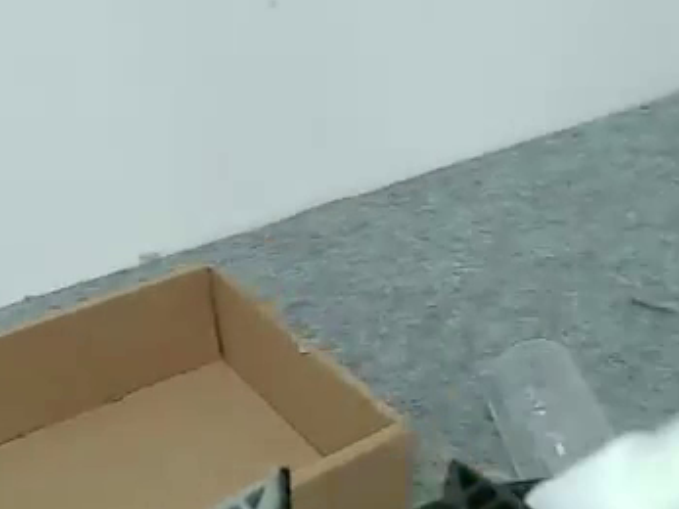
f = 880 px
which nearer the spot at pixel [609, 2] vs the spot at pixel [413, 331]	the spot at pixel [413, 331]
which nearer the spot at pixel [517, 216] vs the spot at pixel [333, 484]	the spot at pixel [333, 484]
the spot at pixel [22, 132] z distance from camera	46.6 centimetres
